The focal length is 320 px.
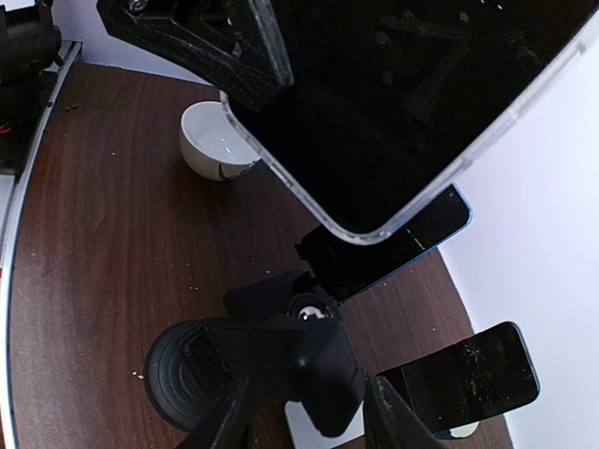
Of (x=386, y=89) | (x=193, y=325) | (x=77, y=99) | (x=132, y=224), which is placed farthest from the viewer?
(x=77, y=99)

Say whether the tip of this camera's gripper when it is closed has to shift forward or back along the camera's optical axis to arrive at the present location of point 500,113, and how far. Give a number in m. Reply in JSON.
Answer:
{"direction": "back", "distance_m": 0.035}

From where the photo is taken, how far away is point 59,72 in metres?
0.35

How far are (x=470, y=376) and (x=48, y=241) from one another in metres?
0.40

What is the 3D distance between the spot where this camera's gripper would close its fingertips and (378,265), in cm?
18.0

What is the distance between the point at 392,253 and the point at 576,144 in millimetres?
497

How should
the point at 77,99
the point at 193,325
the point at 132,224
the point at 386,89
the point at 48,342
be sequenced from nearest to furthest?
the point at 386,89 < the point at 48,342 < the point at 193,325 < the point at 132,224 < the point at 77,99

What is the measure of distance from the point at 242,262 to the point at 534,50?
0.35 meters

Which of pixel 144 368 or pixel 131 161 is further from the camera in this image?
pixel 131 161

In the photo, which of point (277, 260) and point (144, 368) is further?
point (277, 260)

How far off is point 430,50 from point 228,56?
0.06 meters

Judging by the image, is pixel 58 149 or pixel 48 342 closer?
pixel 48 342

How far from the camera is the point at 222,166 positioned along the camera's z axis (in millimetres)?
357

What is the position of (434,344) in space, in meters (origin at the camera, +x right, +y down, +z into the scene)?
(0.214, 0.199, 0.464)

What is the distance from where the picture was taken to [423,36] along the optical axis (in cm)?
6.1

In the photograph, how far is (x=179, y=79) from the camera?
493mm

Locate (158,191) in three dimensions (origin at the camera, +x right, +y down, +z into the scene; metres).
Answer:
(-0.175, -0.038, 0.354)

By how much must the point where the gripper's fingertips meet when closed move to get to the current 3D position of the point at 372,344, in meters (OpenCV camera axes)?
(0.091, 0.109, 0.307)

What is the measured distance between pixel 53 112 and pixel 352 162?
1.453ft

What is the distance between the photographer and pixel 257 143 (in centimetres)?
10.0

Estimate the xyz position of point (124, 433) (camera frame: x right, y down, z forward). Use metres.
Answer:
(-0.152, 0.179, 0.198)

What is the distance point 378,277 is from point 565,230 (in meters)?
0.46

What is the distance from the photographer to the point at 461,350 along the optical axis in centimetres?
22.1

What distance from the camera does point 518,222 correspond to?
52.3 cm

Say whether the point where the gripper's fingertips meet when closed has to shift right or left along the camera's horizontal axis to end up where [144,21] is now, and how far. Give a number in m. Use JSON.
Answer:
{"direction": "left", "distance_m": 0.055}

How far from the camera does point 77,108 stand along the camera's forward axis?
13.56 inches

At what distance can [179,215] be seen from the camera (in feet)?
1.16
